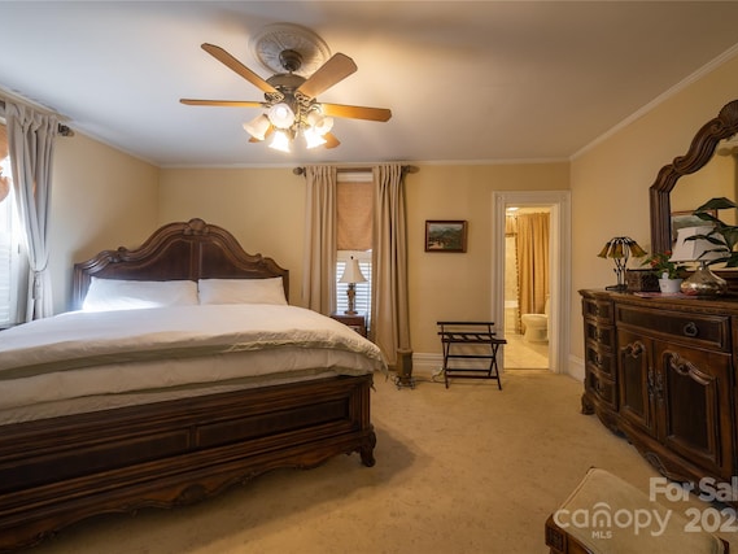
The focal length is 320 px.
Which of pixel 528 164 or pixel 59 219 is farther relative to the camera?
pixel 528 164

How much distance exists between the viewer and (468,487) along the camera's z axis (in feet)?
5.79

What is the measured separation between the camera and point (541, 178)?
3733mm

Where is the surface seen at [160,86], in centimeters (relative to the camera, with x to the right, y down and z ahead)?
(-153, -140, 233)

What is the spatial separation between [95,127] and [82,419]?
2986 millimetres

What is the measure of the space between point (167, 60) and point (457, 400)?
3428 millimetres

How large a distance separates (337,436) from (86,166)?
11.6 feet

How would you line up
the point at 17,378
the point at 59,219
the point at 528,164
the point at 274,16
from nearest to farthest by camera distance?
the point at 17,378
the point at 274,16
the point at 59,219
the point at 528,164

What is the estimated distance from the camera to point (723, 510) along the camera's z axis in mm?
1586

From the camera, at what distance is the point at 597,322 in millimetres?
2449

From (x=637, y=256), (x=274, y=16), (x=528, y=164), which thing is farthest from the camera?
(x=528, y=164)

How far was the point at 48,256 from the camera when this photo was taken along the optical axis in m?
2.67

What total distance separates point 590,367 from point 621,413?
0.45 m

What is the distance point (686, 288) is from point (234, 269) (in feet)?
12.7

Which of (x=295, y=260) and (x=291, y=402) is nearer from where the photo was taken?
(x=291, y=402)

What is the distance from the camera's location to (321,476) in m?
1.84

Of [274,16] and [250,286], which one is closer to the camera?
[274,16]

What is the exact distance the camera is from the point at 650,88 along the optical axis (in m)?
2.32

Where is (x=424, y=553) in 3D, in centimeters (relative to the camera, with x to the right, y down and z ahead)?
(24, 117, 135)

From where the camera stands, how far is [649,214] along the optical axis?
2.57m

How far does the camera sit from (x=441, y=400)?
9.75ft

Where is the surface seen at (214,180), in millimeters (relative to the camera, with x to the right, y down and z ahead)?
(-1974, -1226, 4063)

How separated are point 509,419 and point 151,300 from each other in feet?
11.1
